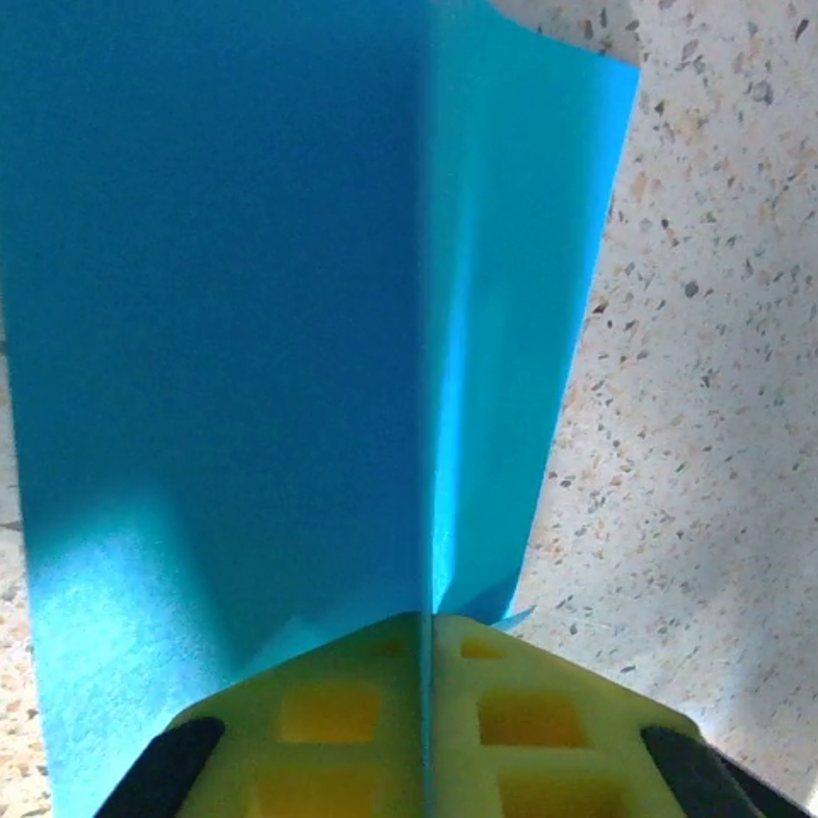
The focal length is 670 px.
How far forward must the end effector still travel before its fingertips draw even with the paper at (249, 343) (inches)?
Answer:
0.9 in
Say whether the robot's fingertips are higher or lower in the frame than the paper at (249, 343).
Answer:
lower
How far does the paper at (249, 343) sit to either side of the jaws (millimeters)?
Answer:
left by 27 mm
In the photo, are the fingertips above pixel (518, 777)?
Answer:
yes
